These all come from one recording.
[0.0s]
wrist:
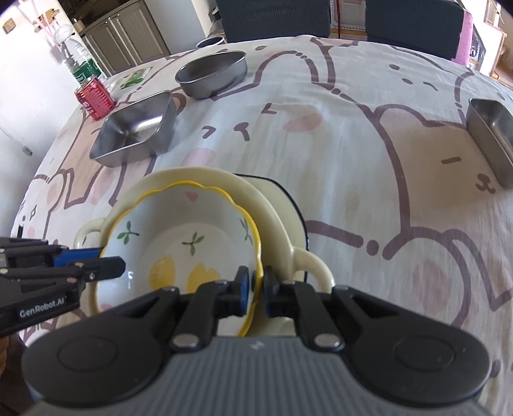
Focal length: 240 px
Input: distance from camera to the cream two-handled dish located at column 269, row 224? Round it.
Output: ~15 cm
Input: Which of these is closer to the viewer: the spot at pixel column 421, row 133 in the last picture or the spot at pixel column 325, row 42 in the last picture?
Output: the spot at pixel column 421, row 133 in the last picture
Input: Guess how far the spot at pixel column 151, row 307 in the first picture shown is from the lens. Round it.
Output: ~7 cm
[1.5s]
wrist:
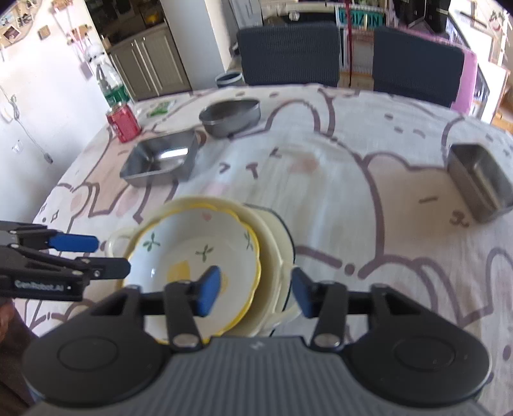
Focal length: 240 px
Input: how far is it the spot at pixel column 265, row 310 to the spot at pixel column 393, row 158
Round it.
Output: ~31 cm
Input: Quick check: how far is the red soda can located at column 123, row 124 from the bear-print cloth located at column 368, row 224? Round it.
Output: ~55 cm
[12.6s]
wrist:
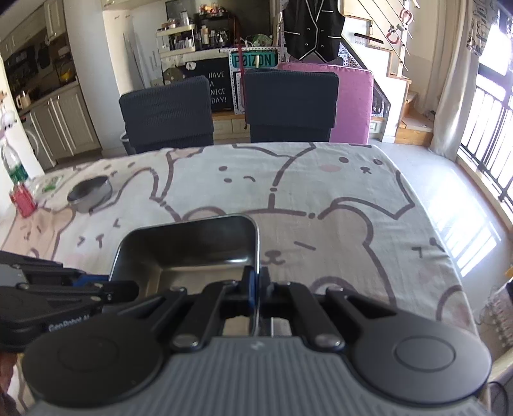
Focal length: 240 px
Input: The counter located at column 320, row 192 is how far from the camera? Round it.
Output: ~44 cm
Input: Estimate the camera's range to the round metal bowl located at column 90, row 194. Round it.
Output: ~42 cm
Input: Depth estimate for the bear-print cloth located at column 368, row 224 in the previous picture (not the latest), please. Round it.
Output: ~28 cm
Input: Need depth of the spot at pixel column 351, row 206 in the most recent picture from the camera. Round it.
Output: ~41 cm
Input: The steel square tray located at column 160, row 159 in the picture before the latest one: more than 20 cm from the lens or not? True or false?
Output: true
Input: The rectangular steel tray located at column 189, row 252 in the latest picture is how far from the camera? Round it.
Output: ~20 cm
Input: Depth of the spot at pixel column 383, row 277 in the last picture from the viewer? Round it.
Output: ~31 cm
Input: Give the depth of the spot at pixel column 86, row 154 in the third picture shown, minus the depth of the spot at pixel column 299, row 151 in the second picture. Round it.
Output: 178 cm
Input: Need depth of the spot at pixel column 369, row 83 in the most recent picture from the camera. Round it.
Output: ~150 cm
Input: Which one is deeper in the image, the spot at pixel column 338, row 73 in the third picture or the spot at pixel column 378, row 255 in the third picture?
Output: the spot at pixel column 338, row 73 in the third picture
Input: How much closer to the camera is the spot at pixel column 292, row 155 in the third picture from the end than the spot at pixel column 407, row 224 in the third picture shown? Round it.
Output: 12 cm
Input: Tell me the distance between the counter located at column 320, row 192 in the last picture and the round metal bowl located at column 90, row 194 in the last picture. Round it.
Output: ~48 cm
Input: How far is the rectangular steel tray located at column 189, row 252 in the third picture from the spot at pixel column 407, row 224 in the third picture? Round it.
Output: ~38 cm
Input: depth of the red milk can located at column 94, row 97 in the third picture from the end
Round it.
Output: ~37 cm
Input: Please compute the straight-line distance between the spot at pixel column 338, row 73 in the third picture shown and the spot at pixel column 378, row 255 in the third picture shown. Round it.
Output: ~165 cm
